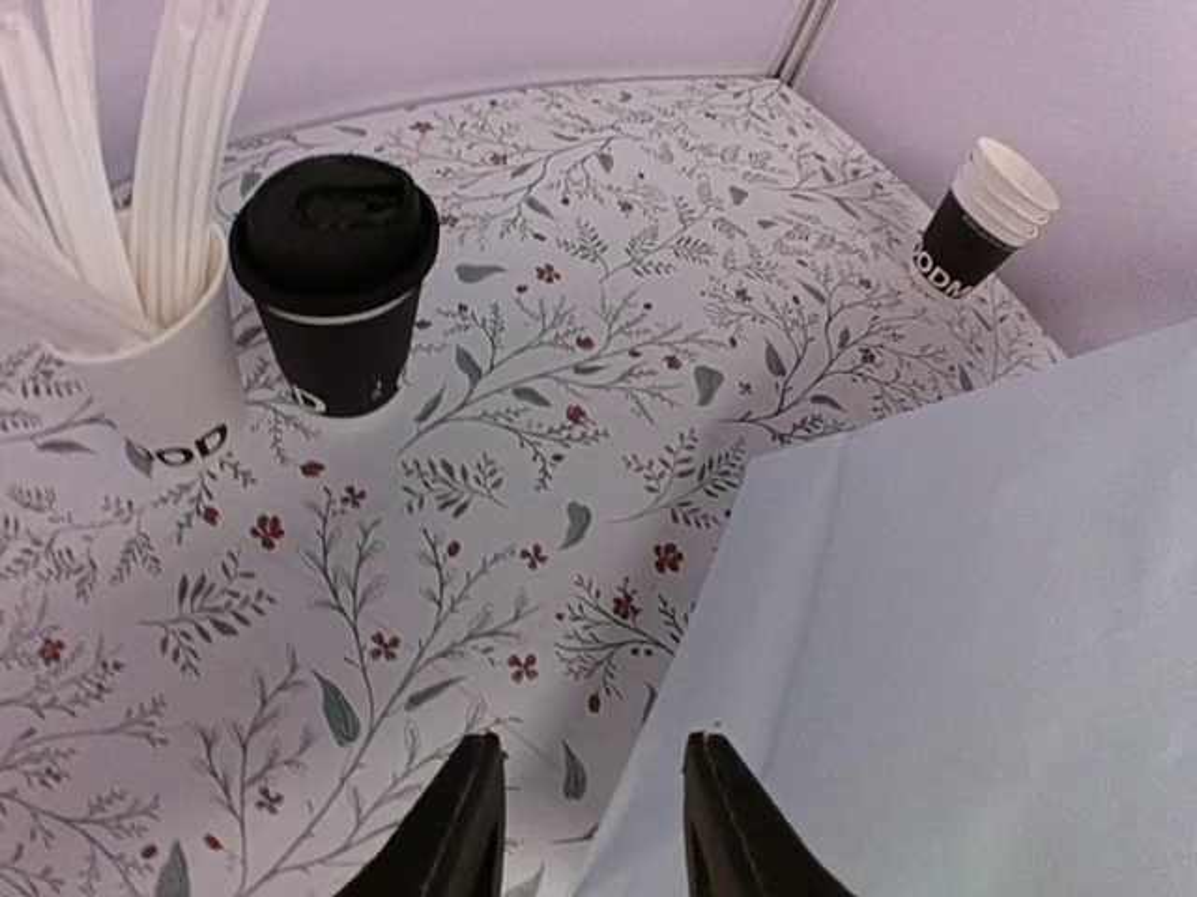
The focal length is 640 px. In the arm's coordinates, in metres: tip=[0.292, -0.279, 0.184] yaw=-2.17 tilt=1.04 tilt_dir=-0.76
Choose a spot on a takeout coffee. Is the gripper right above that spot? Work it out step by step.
Takeout coffee: at (333, 243)
Going straight down, the gripper lands at: (484, 788)
Error right in the image ≈ -0.087 m
Error up in the image ≈ 0.175 m
Image right, in the arm's axes = (cos(yaw), sin(yaw)) = (cos(-2.17), sin(-2.17)) = (-0.564, -0.826)
Image up, in the arm's axes = (-sin(yaw), cos(yaw)) = (0.826, -0.564)
Move = error right · image right + error up · image up = -0.087 · (-0.564, -0.826) + 0.175 · (0.826, -0.564) = (0.194, -0.027) m
Target = tip + move = (0.292, -0.279) + (0.194, -0.027) = (0.486, -0.306) m
Length of the move = √(0.194² + (-0.027)²) = 0.196 m
Lined up (within 0.02 m)? 0.196 ≥ 0.02, so no
